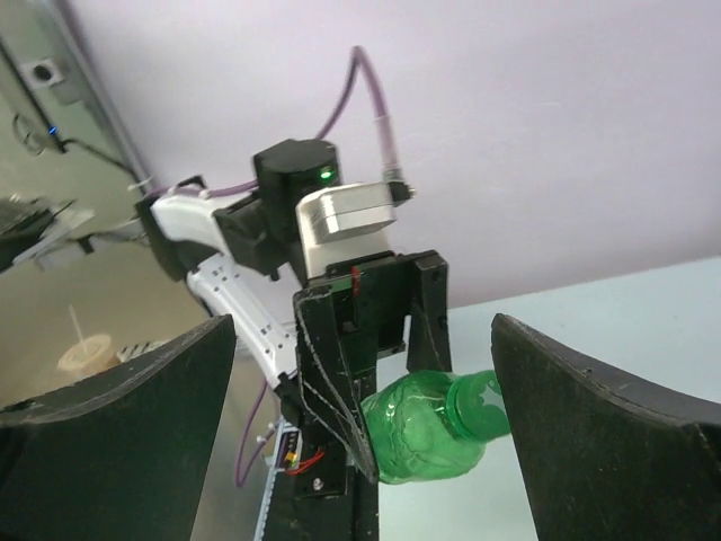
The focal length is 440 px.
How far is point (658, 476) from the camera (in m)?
0.064
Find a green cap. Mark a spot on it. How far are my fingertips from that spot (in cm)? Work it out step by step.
Where the fingertips would meet: pixel (361, 323), depth: about 14.9 cm
Green cap: pixel (474, 400), depth: about 19.5 cm
Forward = object depth - fingertip depth = 19.5 - 14.9 = 4.6 cm
Right of the fingertips: about 5.0 cm
Down from the fingertips: about 4.0 cm
Total distance = sqrt(forward^2 + right^2 + down^2) = sqrt(4.6^2 + 5.0^2 + 4.0^2) = 7.9 cm
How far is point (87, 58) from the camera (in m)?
0.687
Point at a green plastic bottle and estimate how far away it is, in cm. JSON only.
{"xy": [432, 422], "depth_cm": 22.2}
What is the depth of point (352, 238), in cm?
28.4
